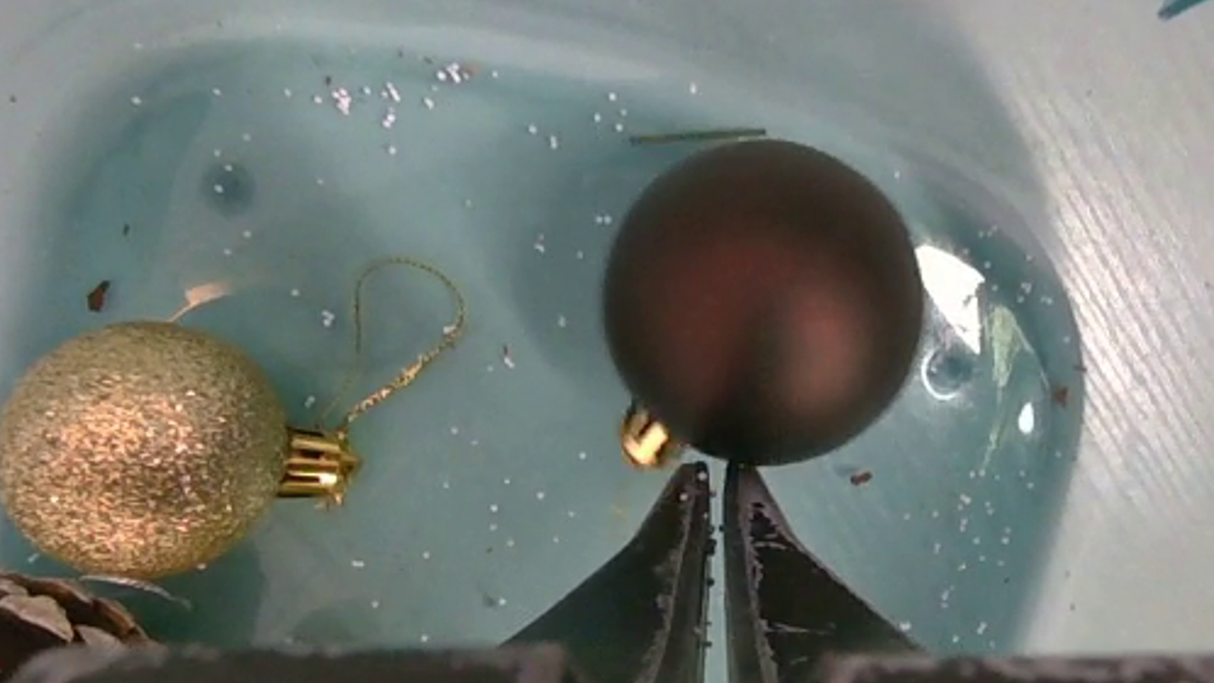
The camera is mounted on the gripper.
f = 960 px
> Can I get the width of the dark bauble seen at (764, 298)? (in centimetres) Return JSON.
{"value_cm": 4.8}
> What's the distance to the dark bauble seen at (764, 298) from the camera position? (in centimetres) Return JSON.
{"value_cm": 13.2}
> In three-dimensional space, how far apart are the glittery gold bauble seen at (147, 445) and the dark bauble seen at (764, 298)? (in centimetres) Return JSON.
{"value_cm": 8.8}
